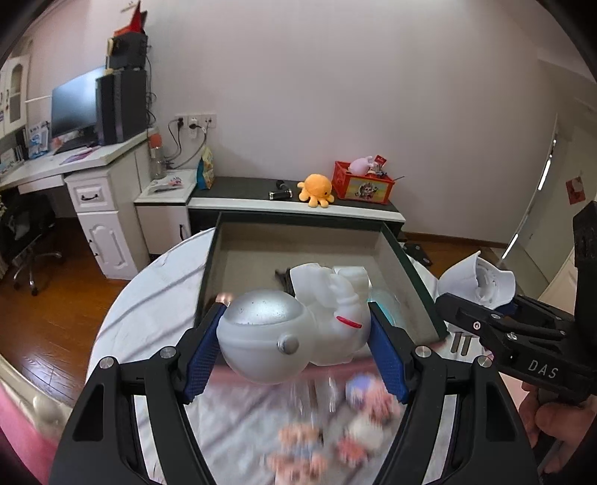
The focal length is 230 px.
Input: In the actual world, the open box near (x=396, y=261) is how far from the orange plush octopus near (x=315, y=190)?
Output: roughly 85.9cm
Input: Planning a pinch grasp on the orange plush octopus: how wide is it?
Output: roughly 17.3cm
Input: Nearer to camera: the round table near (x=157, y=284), or the low dark cabinet?
Output: the round table
Input: Distance between the low dark cabinet near (x=239, y=187) and the red crate near (x=362, y=183) please
Output: roughly 69.2cm
Input: Which one is deeper in the image, the red crate or the open box?
Output: the red crate
